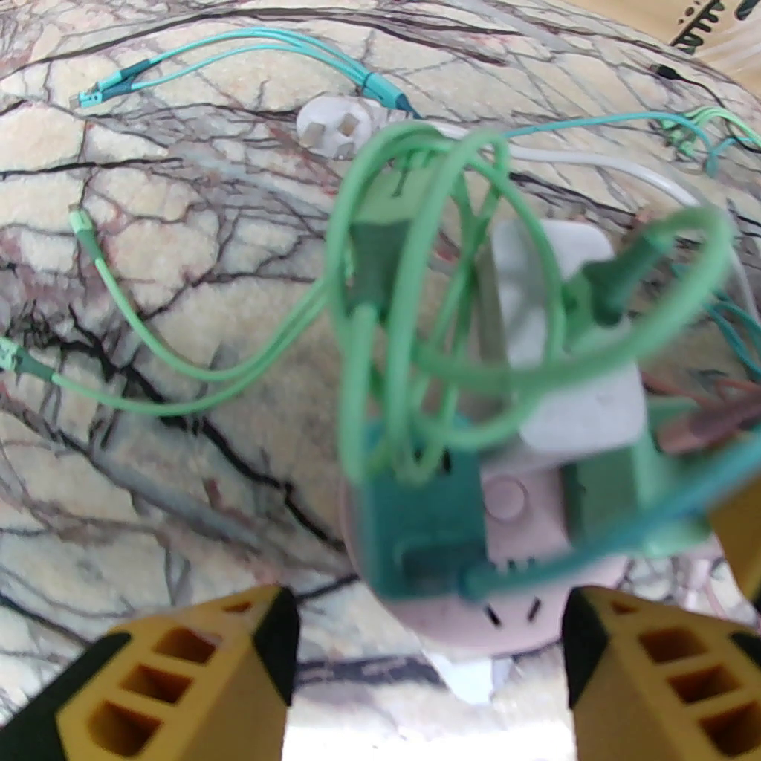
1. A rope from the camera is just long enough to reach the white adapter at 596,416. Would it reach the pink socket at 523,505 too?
no
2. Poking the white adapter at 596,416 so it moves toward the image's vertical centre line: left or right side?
right
